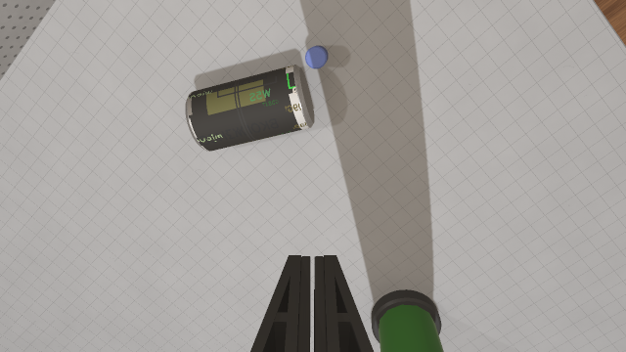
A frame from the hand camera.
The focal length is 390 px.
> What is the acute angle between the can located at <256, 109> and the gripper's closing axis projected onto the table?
15 degrees
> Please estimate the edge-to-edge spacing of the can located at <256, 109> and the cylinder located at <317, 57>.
0.8 centimeters
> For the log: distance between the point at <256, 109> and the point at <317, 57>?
7.9 centimeters
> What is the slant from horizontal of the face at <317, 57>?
0 degrees
